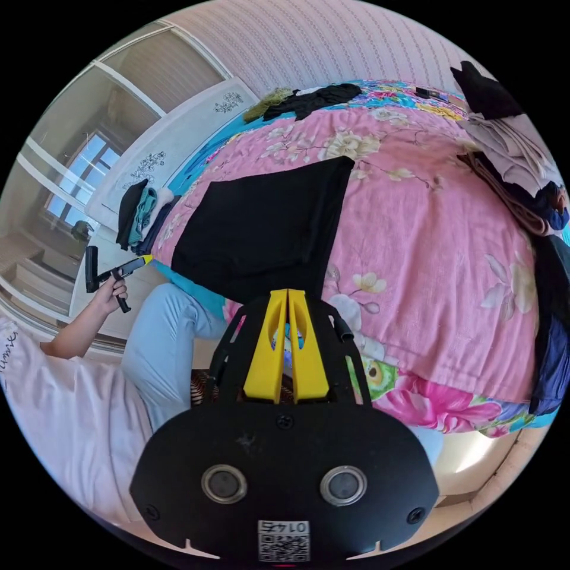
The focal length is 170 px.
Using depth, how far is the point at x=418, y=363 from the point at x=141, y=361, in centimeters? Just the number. 51.4
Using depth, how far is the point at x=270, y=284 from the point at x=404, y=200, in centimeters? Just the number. 24.6
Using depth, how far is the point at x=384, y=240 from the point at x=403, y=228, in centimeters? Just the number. 3.5
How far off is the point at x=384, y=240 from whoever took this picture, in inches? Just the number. 7.6
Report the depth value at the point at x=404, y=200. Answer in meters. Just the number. 0.191
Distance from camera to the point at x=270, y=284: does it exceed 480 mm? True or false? false
